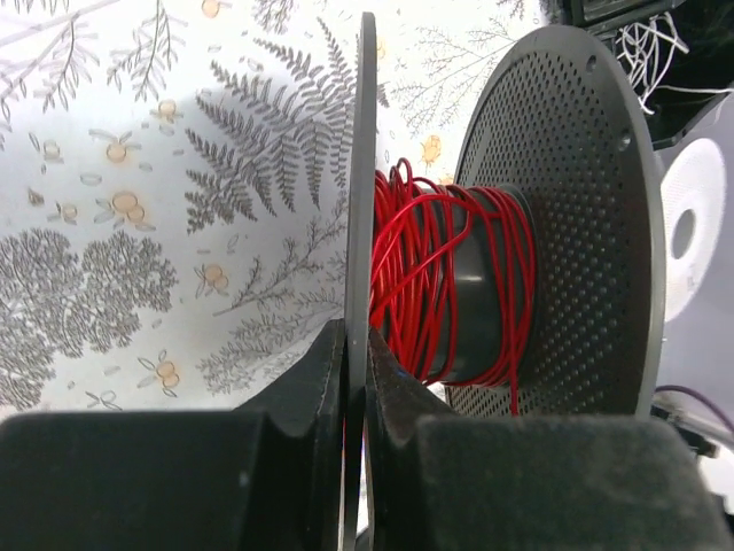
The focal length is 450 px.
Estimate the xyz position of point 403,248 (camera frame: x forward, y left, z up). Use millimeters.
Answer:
(161, -16, 11)

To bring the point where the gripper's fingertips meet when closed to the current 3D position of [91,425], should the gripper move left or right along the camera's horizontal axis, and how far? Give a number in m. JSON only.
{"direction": "left", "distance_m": 0.018}

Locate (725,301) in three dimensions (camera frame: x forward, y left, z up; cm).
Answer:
(61.6, -51.0, -3.0)

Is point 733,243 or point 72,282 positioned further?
point 733,243

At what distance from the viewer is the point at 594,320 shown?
11.5 cm

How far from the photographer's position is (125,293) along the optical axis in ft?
0.77

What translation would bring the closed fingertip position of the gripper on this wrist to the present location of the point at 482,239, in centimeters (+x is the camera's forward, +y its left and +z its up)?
(1.4, -4.6, 3.3)

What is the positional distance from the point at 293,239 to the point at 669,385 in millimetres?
750

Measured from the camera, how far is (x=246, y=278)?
27.3 cm

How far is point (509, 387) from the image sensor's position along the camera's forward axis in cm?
15.2

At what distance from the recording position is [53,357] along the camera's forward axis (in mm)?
222

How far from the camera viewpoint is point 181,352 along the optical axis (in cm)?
26.0

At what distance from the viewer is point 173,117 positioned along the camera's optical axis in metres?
0.23

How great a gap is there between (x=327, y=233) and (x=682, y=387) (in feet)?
2.35

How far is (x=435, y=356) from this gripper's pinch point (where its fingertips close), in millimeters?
29

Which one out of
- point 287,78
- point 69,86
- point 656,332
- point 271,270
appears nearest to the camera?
point 656,332

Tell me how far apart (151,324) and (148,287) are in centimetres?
2.1

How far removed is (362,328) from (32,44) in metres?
0.20

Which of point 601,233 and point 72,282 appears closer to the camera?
point 601,233

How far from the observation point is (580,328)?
0.395ft

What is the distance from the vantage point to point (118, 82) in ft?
0.69

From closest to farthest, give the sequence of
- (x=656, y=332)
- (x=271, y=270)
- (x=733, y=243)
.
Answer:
(x=656, y=332) < (x=271, y=270) < (x=733, y=243)

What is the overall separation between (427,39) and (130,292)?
253 millimetres

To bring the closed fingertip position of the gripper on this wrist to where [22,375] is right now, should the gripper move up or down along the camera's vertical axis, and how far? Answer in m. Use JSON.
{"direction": "down", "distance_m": 0.029}

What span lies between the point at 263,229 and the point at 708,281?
647 millimetres

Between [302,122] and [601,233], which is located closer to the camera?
[601,233]

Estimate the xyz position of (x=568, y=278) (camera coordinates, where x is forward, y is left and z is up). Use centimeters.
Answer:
(12.7, -6.0, 0.0)
